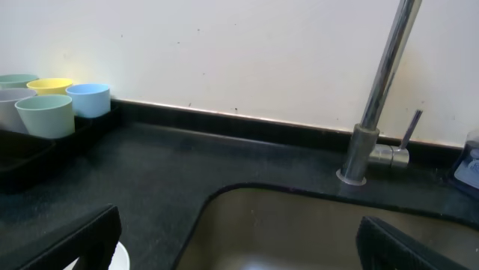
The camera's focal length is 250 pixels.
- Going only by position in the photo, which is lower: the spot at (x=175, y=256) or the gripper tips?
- the spot at (x=175, y=256)
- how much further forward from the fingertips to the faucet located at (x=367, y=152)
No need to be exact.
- 26 cm
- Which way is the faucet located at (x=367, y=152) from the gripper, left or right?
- right
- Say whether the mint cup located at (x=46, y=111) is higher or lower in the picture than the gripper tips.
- higher
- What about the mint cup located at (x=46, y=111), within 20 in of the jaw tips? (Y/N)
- Y
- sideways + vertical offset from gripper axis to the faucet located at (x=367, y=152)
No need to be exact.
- right: 20 cm; down: 13 cm
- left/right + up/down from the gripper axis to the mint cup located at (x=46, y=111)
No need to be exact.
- left: 31 cm; down: 7 cm
